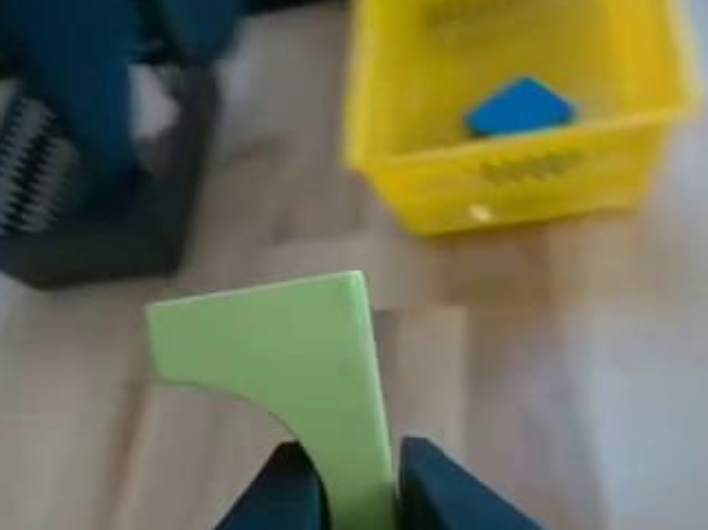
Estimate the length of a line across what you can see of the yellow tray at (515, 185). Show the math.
True span ≈ 11.8 cm
Edges: (350, 94), (698, 94)
Apparent span = 698 - 350 = 348 px
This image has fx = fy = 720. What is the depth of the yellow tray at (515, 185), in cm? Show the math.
Depth = focal length · true span / apparent span = 720 · 11.8 / 348 = 24.4 cm
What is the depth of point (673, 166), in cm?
27.5
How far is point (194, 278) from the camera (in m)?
0.335
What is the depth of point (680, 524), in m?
0.211
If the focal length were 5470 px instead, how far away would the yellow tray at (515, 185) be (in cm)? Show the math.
Depth = focal length · true span / apparent span = 5470 · 11.8 / 348 = 185.5 cm
